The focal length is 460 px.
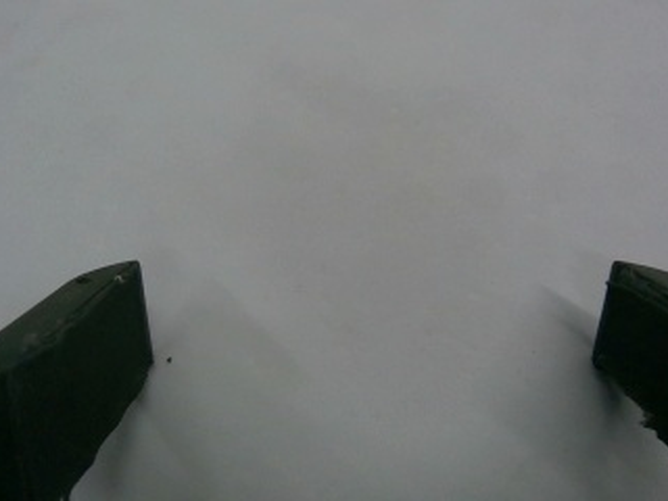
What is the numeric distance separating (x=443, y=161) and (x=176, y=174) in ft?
0.23

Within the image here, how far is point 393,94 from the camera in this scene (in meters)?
0.13

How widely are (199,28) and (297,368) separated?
4.29 inches

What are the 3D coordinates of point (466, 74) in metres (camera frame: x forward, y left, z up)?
(0.131, -0.038, 0.051)

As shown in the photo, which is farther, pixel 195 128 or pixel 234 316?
pixel 195 128

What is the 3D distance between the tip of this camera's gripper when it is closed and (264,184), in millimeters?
35

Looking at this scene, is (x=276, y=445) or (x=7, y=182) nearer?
(x=276, y=445)

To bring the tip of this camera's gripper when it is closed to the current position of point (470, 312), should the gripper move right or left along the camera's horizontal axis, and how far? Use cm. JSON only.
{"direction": "right", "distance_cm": 2.2}

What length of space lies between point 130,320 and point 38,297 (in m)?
0.04

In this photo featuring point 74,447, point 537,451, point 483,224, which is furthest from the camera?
point 483,224

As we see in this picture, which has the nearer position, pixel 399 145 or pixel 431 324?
pixel 431 324

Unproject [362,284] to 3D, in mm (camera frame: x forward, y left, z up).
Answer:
(103, -6, -8)

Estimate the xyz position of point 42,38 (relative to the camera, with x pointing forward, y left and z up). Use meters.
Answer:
(0.138, 0.089, 0.065)

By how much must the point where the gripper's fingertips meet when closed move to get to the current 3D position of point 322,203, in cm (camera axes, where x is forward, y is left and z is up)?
(0.0, 1.1, 1.8)

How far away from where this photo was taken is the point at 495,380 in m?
0.09

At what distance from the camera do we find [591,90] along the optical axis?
0.13 meters

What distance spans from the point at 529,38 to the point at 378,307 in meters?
0.10

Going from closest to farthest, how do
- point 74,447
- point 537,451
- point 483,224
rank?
1. point 74,447
2. point 537,451
3. point 483,224

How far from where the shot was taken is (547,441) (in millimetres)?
89

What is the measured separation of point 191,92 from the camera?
0.420ft

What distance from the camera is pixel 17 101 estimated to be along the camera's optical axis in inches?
4.99

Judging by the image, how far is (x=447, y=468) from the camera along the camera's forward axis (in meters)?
0.09

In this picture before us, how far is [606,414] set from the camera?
0.300 ft

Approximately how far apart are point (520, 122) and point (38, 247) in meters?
0.13

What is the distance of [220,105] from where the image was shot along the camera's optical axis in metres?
0.13

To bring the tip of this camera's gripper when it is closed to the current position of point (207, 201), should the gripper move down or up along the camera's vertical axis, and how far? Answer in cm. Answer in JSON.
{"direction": "up", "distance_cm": 1.9}

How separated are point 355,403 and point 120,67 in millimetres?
116
